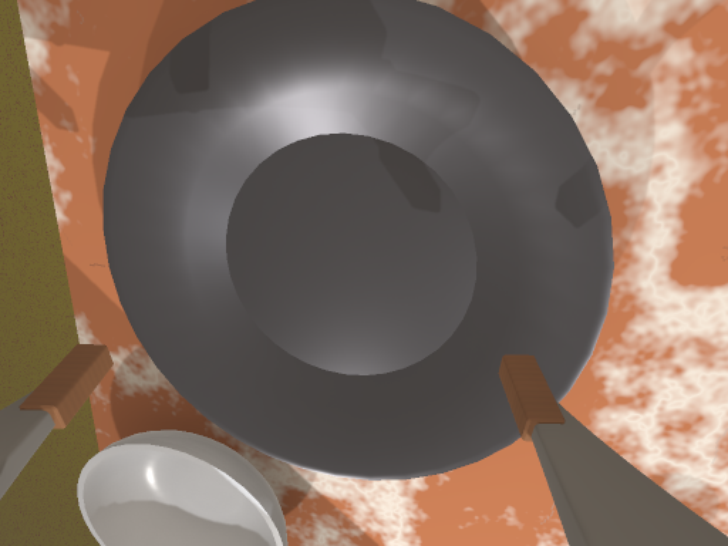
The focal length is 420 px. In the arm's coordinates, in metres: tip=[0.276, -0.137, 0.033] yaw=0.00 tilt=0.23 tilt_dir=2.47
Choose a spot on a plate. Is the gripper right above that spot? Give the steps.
Plate: at (356, 232)
Going straight down, the gripper lands at: (348, 283)
Offset right in the picture ~ 0.003 m
Offset up in the picture ~ 0.020 m
Picture right, in the arm's axes = (cos(yaw), sin(yaw)) = (cos(0.00), sin(0.00)) = (1.000, 0.000)
Picture up, in the arm's axes = (-sin(yaw), cos(yaw)) = (0.000, 1.000)
Move = offset right * picture right + offset up * picture up = 0.003 * (1.000, 0.000) + 0.020 * (0.000, 1.000) = (0.003, 0.020) m
Goal = tip + move = (0.276, -0.137) + (0.003, 0.020) = (0.279, -0.117) m
Length of the move = sqrt(0.003**2 + 0.020**2) = 0.02022 m
Lined up (within 0.02 m)? 0.02022 >= 0.02, so no
